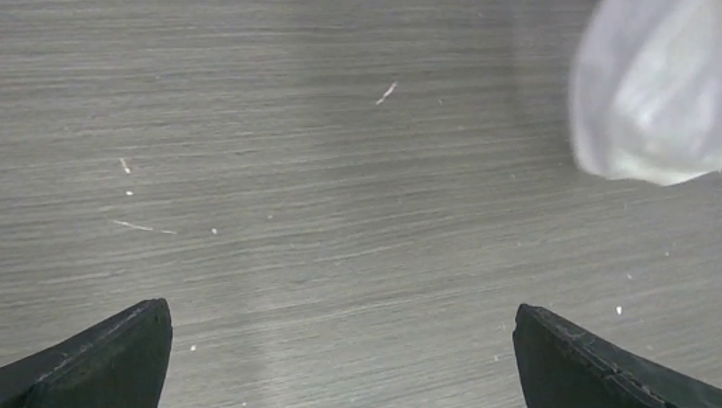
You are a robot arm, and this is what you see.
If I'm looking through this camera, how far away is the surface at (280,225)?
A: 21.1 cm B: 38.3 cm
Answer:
B
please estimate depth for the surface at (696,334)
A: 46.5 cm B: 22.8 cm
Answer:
A
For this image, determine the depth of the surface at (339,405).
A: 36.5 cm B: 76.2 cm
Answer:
A
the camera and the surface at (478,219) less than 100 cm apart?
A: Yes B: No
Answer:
A
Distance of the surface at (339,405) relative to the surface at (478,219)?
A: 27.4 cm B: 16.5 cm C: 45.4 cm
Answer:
B
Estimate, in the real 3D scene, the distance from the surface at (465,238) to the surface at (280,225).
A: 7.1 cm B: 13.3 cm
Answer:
B
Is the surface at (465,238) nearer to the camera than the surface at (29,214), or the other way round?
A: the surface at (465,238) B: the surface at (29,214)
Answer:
B
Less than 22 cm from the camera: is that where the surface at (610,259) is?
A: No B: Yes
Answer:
A
